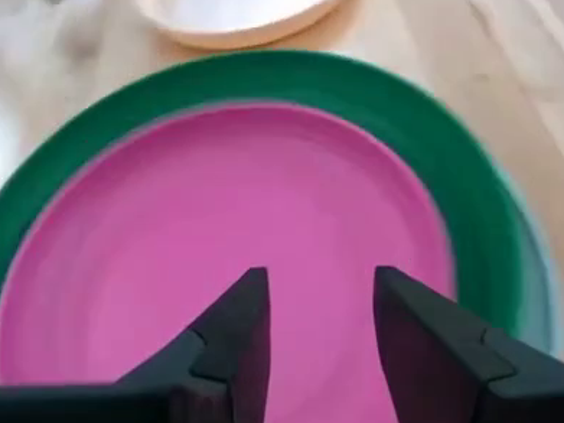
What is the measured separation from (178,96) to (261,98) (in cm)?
4.9

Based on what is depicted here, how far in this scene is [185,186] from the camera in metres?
0.243

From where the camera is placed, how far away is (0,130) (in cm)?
34.0

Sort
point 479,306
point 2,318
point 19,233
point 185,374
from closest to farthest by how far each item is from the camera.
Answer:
point 185,374
point 479,306
point 2,318
point 19,233

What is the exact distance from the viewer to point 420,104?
0.228 meters

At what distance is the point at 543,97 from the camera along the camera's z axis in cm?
27.1

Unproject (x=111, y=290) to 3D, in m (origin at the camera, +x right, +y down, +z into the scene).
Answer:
(-0.079, 0.037, 0.216)

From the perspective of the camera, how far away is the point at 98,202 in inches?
9.32

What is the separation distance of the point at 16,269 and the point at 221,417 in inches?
7.44

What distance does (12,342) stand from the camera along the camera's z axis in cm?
19.3

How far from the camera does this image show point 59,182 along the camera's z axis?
245 mm

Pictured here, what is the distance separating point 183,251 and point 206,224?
0.018 m

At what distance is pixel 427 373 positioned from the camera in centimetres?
7.5

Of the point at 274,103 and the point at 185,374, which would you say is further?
the point at 274,103

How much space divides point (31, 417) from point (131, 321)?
7.15 inches

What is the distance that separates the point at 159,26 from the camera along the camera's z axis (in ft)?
1.231

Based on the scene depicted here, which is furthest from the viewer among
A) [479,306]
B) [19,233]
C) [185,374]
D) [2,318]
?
[19,233]

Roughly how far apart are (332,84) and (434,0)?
0.149 metres

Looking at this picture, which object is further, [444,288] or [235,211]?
[235,211]

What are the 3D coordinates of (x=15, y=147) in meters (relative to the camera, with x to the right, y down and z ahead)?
(-0.188, -0.045, 0.325)

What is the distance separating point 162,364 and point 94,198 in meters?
0.193

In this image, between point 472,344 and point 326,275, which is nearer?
point 472,344

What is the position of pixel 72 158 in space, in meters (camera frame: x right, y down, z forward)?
(-0.113, -0.029, 0.252)
